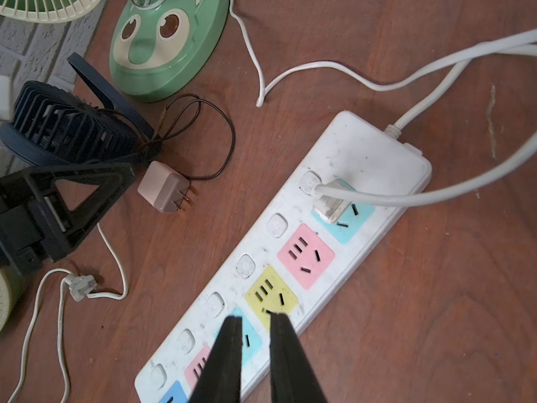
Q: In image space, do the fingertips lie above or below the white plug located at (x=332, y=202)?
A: below
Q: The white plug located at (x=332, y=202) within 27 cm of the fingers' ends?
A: yes
